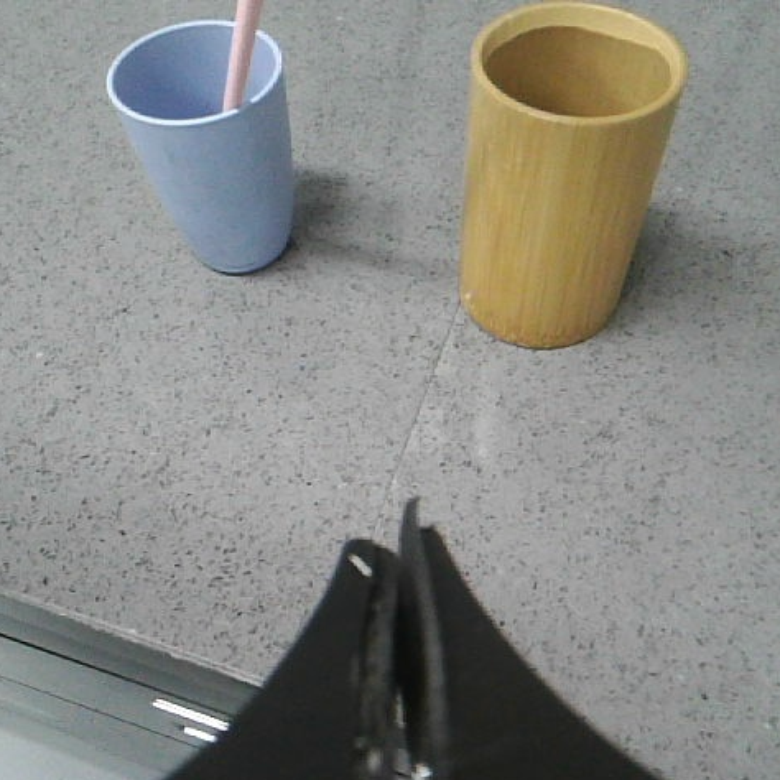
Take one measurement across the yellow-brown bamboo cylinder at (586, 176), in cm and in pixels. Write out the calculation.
True span ~ 7.6 cm
Opposite edges: (465, 170), (654, 180)
Span in the image = sqrt((654 - 465)**2 + (180 - 170)**2) = 189 px
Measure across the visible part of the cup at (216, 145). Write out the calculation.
True span ~ 7.1 cm
Opposite edges: (148, 177), (287, 113)
Span in the image = sqrt((287 - 148)**2 + (177 - 113)**2) = 153 px
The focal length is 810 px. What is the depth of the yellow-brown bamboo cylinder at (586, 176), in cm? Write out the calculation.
Distance = focal length * true span / span in the image = 810 * 7.6 / 189 = 32.6 cm
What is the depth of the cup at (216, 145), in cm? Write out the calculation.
Distance = focal length * true span / span in the image = 810 * 7.1 / 153 = 37.6 cm
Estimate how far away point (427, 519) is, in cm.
34.4
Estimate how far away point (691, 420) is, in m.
0.366
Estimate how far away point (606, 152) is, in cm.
29.8
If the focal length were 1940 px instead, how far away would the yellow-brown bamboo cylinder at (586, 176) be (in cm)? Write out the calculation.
Distance = focal length * true span / span in the image = 1940 * 7.6 / 189 = 78.0 cm
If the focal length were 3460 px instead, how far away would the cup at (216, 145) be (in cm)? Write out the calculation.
Distance = focal length * true span / span in the image = 3460 * 7.1 / 153 = 160.6 cm
